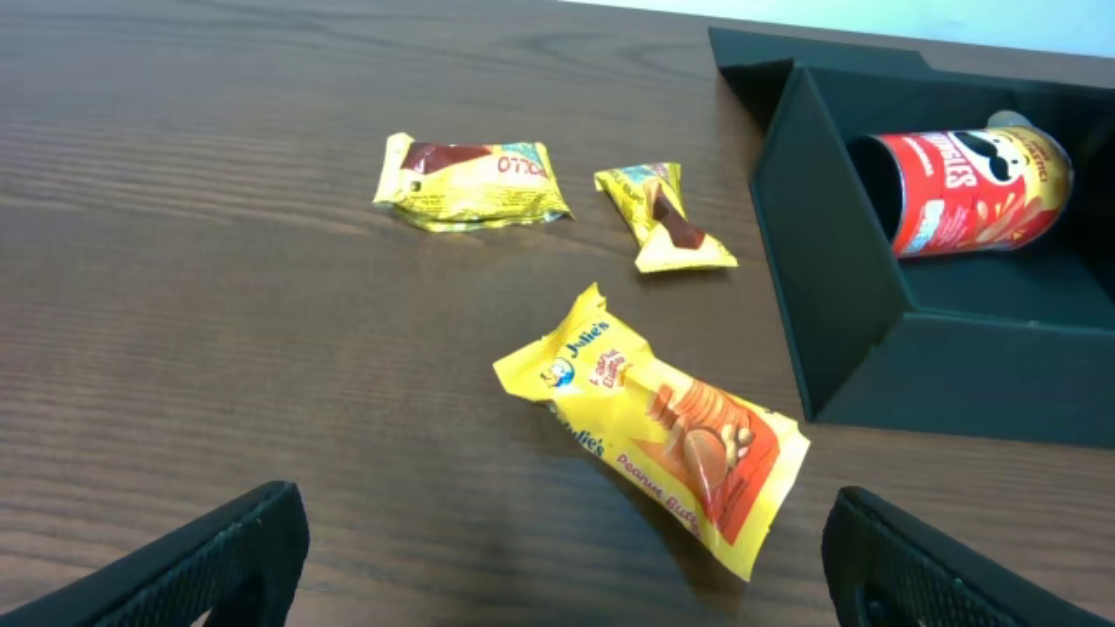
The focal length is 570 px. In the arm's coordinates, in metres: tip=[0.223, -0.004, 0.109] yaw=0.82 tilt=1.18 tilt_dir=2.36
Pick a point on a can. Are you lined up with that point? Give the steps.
Can: pixel (969, 188)
Where the gripper would land, going straight down: below the image
Offset right in the image ~ 0.204 m
Offset up in the image ~ 0.189 m
Image right, in the arm's axes = (cos(yaw), sin(yaw)) = (cos(0.82), sin(0.82)) = (0.682, 0.731)
Image up, in the arm's axes = (-sin(yaw), cos(yaw)) = (-0.731, 0.682)
Move = offset right * image right + offset up * image up = 0.204 * (0.682, 0.731) + 0.189 * (-0.731, 0.682) = (0.001, 0.278) m
Target = tip + move = (0.223, -0.004) + (0.001, 0.278) = (0.224, 0.274) m
Length of the move = sqrt(0.001**2 + 0.278**2) = 0.278 m
Lined up (within 0.02 m)? 0.278 >= 0.02, so no
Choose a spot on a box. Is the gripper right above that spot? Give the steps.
Box: pixel (950, 345)
Where the gripper would land, going straight down: below the image
Offset right in the image ~ 0.147 m
Offset up in the image ~ 0.089 m
Image right, in the arm's axes = (cos(yaw), sin(yaw)) = (cos(0.82), sin(0.82)) = (0.682, 0.731)
Image up, in the arm's axes = (-sin(yaw), cos(yaw)) = (-0.731, 0.682)
Move = offset right * image right + offset up * image up = 0.147 * (0.682, 0.731) + 0.089 * (-0.731, 0.682) = (0.035, 0.168) m
Target = tip + move = (0.223, -0.004) + (0.035, 0.168) = (0.258, 0.164) m
Length of the move = sqrt(0.035**2 + 0.168**2) = 0.172 m
Lined up (within 0.02 m)? 0.172 >= 0.02, so no
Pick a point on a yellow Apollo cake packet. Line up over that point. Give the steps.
Yellow Apollo cake packet: pixel (455, 185)
Where the gripper would land, going straight down: below the image
Offset right in the image ~ -0.048 m
Offset up in the image ~ 0.211 m
Image right, in the arm's axes = (cos(yaw), sin(yaw)) = (cos(0.82), sin(0.82)) = (0.682, 0.731)
Image up, in the arm's axes = (-sin(yaw), cos(yaw)) = (-0.731, 0.682)
Move = offset right * image right + offset up * image up = -0.048 * (0.682, 0.731) + 0.211 * (-0.731, 0.682) = (-0.187, 0.109) m
Target = tip + move = (0.223, -0.004) + (-0.187, 0.109) = (0.036, 0.105) m
Length of the move = sqrt((-0.187)**2 + 0.109**2) = 0.216 m
Lined up already (within 0.02 m)? 0.216 >= 0.02, so no
